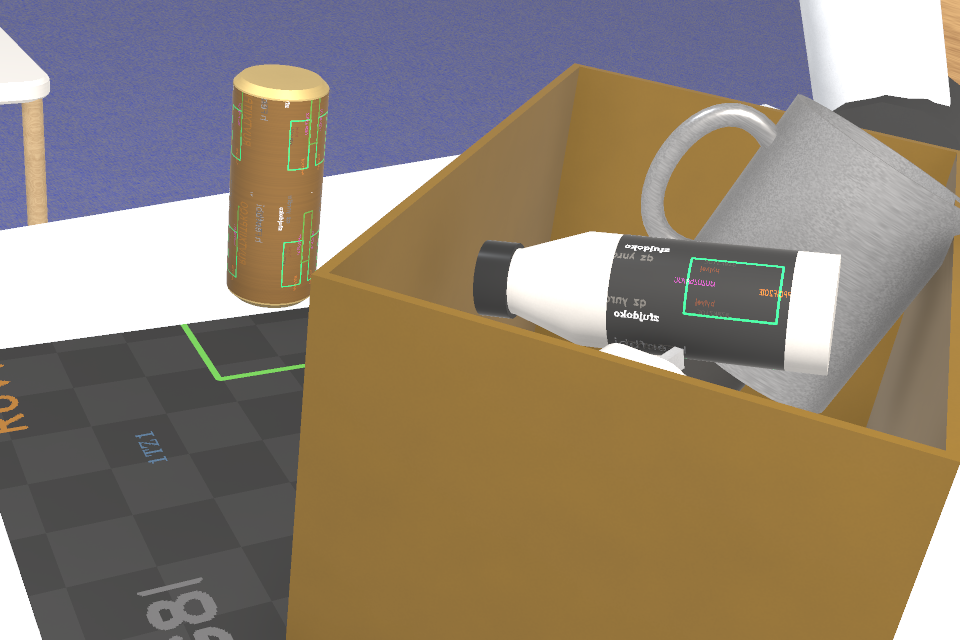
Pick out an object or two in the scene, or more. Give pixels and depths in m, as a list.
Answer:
- bottle [669,296]: 0.439 m
- mug [821,213]: 0.480 m

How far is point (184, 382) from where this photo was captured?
0.633 m

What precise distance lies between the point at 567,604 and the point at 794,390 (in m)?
0.159

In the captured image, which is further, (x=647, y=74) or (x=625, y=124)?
(x=647, y=74)

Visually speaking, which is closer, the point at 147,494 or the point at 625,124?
the point at 147,494

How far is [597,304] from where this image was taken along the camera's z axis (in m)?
0.447

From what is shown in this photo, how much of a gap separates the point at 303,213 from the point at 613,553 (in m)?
0.364

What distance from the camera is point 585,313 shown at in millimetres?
450

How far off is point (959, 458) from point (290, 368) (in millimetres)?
400

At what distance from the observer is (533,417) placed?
0.378 meters

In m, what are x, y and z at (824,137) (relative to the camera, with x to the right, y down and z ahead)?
(0.136, -0.072, 0.481)

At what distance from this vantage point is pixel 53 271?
724 mm

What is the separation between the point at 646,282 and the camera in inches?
17.38

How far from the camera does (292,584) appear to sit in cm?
44.4

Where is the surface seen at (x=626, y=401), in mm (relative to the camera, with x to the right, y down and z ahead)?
(44, 24, 364)

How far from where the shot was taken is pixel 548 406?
0.374 meters

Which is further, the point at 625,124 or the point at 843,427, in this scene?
the point at 625,124

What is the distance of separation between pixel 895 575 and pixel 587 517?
0.307 feet
